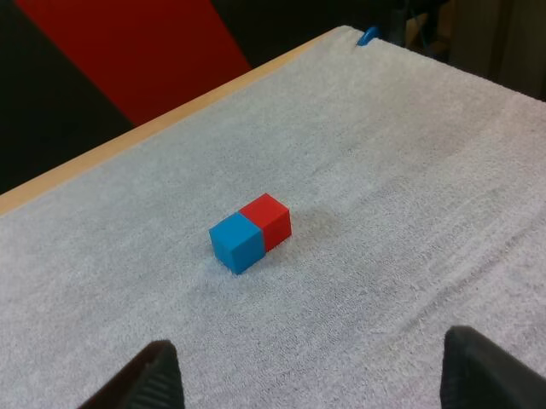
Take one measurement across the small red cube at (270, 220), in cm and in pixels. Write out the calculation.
True span ≈ 5.1 cm
Edges: (256, 199), (283, 240)
Span in pixels = √((283 - 256)² + (240 - 199)²) = 49 px
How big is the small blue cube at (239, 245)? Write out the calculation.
True span ≈ 5.2 cm
Edges: (222, 221), (253, 263)
Span in pixels = √((253 - 222)² + (263 - 221)²) = 52 px
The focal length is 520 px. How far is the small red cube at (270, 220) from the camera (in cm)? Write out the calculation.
Distance = focal length · true span / span in pixels = 520 · 5.1 / 49 = 54.1 cm
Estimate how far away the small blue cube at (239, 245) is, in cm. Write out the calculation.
Distance = focal length · true span / span in pixels = 520 · 5.2 / 52 = 52.0 cm
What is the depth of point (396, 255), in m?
0.511
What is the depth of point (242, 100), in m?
0.740
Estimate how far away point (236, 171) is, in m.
0.629
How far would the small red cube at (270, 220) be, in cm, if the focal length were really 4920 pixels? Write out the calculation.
Distance = focal length · true span / span in pixels = 4920 · 5.1 / 49 = 512.1 cm
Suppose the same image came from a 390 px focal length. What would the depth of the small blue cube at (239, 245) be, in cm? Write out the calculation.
Distance = focal length · true span / span in pixels = 390 · 5.2 / 52 = 39.0 cm
